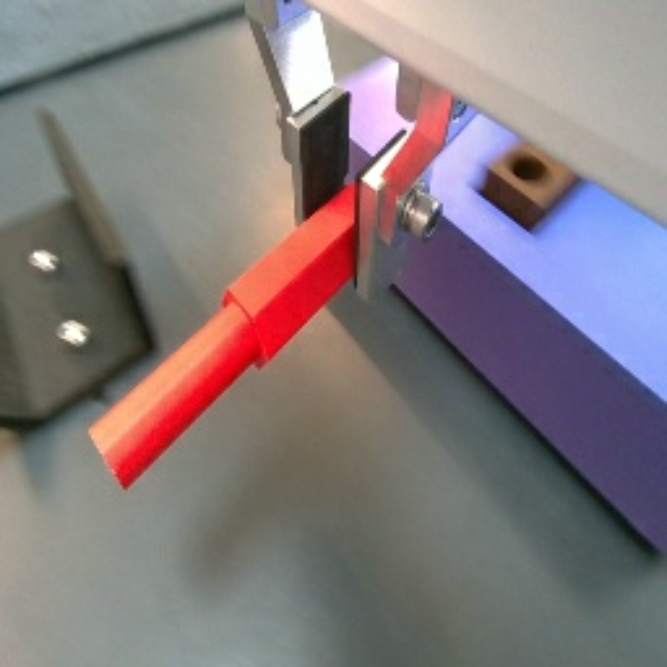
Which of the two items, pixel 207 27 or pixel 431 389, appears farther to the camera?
pixel 207 27

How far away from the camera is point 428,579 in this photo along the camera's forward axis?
158 mm

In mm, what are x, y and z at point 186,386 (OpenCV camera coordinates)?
(-40, 12, 116)

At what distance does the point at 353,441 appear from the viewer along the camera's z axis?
18.6 cm

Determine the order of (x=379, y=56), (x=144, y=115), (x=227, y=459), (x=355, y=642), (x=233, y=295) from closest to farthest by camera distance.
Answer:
(x=233, y=295) < (x=355, y=642) < (x=227, y=459) < (x=144, y=115) < (x=379, y=56)

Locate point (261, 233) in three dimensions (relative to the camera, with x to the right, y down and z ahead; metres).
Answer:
(-0.040, -0.047, 0.256)

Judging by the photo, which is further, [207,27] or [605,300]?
[207,27]

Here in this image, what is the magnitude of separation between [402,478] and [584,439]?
7.6cm

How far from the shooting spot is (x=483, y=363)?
0.198m

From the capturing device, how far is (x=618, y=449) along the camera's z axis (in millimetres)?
157

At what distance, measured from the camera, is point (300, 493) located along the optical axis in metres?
0.174

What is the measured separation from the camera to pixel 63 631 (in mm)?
147

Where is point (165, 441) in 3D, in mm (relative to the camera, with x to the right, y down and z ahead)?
(-46, 23, 115)

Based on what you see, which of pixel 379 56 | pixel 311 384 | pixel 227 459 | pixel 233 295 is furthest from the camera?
pixel 379 56

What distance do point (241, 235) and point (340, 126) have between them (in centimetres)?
12.6

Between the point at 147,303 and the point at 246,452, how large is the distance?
0.093 metres

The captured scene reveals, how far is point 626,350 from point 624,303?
19 millimetres

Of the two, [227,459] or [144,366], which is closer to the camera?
[227,459]

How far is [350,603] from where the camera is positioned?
15.3 cm

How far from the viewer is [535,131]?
0.065 m

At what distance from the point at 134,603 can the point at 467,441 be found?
0.147 m

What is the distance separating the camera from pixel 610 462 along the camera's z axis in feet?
0.531

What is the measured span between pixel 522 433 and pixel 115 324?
0.205m
